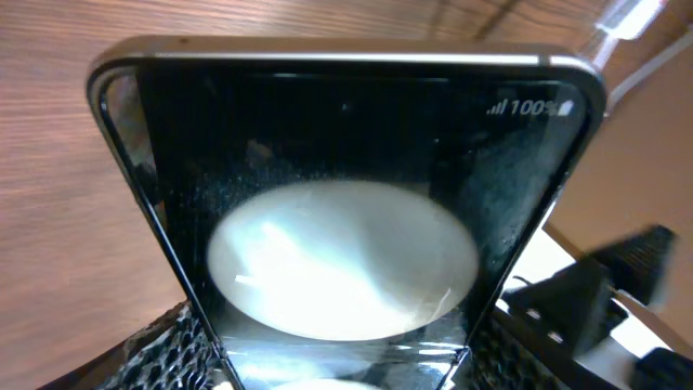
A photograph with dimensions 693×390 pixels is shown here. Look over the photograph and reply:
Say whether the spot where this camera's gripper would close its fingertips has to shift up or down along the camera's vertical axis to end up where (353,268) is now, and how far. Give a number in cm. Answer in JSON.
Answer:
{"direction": "up", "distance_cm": 1.8}

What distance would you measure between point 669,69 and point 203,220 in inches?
33.75

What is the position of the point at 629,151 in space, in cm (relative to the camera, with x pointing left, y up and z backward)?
(-56.1, 8.9, -69.2)

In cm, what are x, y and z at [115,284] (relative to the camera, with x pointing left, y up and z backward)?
(14.6, -5.6, -21.9)

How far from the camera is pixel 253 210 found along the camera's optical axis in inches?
2.62

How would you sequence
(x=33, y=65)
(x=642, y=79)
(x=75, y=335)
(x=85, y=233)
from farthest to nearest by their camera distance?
(x=642, y=79) → (x=75, y=335) → (x=85, y=233) → (x=33, y=65)

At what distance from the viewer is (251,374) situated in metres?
0.104

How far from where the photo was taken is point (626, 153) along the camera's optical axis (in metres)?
0.697

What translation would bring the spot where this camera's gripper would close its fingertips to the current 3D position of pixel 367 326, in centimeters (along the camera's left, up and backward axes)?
(-0.6, -0.1, 0.3)

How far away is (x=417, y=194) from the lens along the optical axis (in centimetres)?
6.4

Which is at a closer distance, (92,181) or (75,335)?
(92,181)

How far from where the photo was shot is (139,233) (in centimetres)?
20.3

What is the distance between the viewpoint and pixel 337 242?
7.3 centimetres

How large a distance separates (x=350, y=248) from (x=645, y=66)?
0.756 m

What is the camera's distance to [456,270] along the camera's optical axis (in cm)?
7.7

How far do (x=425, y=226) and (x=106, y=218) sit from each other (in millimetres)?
182

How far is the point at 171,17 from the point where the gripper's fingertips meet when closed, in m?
0.133

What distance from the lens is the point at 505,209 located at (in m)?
0.065

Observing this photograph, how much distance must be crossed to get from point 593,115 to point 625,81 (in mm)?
702

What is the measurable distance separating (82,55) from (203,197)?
11.2cm

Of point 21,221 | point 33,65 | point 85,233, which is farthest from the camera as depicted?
point 85,233

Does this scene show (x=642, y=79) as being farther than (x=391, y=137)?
Yes

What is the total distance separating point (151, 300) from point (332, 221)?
23.8cm

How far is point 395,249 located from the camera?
7.4cm

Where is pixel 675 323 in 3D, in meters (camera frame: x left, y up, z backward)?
(-0.647, -0.251, -0.688)

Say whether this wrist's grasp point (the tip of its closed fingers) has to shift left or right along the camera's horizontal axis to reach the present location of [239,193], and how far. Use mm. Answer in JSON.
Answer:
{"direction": "left", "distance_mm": 19}
